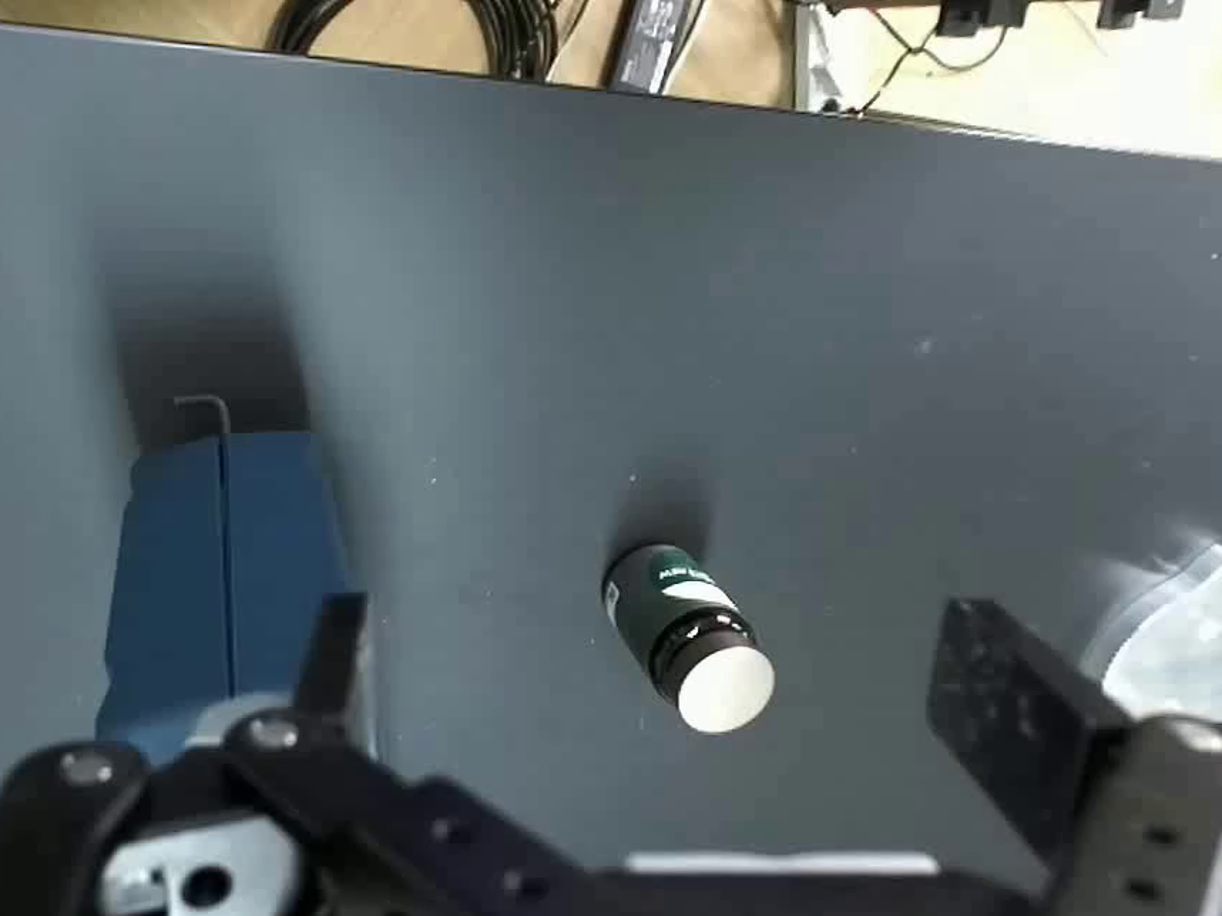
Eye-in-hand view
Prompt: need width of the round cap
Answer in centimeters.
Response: 5.5 cm

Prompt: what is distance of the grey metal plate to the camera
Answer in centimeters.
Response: 64.8 cm

